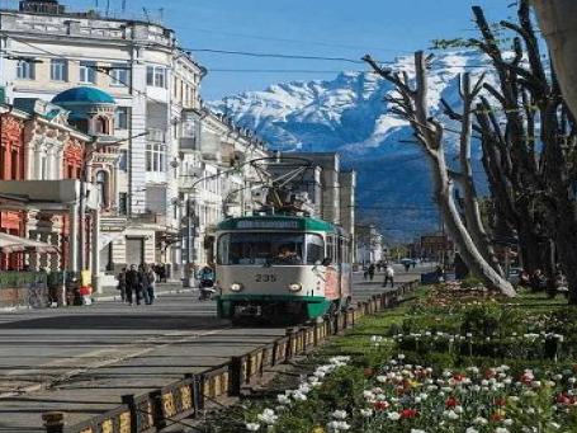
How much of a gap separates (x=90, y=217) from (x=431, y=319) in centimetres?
5116

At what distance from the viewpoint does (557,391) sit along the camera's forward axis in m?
13.5

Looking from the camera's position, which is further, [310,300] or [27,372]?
[310,300]

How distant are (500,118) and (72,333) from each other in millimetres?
29601

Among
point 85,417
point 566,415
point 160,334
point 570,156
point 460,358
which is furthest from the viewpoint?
point 570,156

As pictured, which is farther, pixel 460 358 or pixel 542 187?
pixel 542 187

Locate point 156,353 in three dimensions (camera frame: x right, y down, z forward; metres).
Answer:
(-2.14, 2.23, 26.01)

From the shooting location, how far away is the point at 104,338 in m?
31.0

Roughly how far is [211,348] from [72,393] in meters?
9.07

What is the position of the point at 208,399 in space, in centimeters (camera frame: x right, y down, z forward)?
(-76, 174, 1522)

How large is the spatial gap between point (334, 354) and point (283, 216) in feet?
39.3

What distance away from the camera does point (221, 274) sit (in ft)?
118

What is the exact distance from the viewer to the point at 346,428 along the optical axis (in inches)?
401

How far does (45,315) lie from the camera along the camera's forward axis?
45.4 metres

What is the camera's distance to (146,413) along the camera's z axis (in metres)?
12.5

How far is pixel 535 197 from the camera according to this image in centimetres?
4525

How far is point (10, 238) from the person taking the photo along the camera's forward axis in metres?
56.3

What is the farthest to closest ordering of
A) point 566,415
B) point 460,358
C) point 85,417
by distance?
point 460,358, point 85,417, point 566,415

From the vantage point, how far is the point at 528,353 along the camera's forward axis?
70.3 ft

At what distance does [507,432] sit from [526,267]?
5383cm

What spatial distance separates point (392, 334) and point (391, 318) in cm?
1267

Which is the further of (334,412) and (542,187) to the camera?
(542,187)

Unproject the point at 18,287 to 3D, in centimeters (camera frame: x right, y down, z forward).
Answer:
(-911, 240, 5384)
